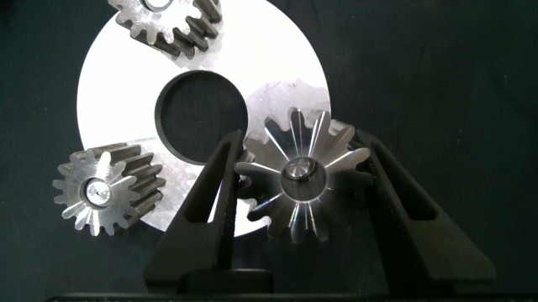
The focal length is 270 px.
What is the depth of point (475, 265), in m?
0.07
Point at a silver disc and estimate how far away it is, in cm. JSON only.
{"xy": [261, 54], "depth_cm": 14.1}
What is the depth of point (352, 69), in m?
0.15
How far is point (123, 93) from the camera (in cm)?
14.9
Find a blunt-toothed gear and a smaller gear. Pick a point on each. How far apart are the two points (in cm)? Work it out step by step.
Blunt-toothed gear: at (111, 184), depth ≈ 12.7 cm
Smaller gear: at (171, 25), depth ≈ 11.7 cm
Difference across the image ≈ 7.7 cm
Depth difference = 12.7 - 11.7 = 1.0 cm
Total distance = √(difference across the image² + depth difference²) = √(7.7² + 1.0²) = 7.8 cm
